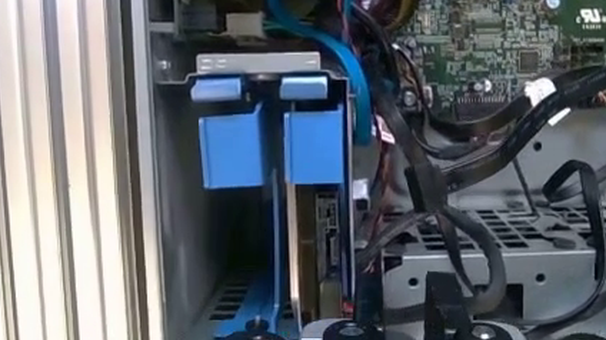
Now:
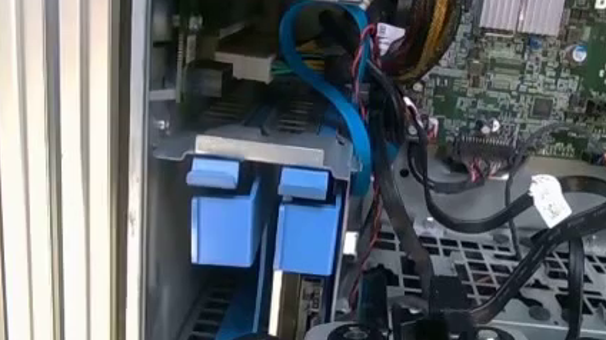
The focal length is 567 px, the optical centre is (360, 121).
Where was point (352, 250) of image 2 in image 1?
[364, 194]
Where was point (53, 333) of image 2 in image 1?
out of view
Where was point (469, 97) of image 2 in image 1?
[457, 61]
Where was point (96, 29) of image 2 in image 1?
[95, 52]
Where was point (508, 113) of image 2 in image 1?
[497, 71]
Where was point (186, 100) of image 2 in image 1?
[184, 38]
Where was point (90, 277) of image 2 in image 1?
[105, 311]
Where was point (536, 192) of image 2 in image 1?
[532, 94]
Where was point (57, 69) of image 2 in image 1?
[60, 96]
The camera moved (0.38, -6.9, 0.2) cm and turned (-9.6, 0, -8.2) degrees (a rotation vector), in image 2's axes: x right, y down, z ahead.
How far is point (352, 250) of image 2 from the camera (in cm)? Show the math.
In image 1: (364, 194)
Lens distortion: small
Without the rotation = (364, 194) rotated by (9.6, 0, 8.2) degrees = (360, 99)
Parallax in y = 99 - 250 = -151 px
Pixels from centre = 99 - 121 = -22 px
Depth = (focal length * move down - pixels from centre * move ahead) / parallax = (567 * (-6.9) - (-22) * 0.2) / (-151) = (-3912.3 - (-4.4)) / (-151) = -3907.9 / (-151) = 25.9 cm
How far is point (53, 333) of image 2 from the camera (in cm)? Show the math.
In image 1: out of view, so can't triangulate
Depth: about 39.5 cm
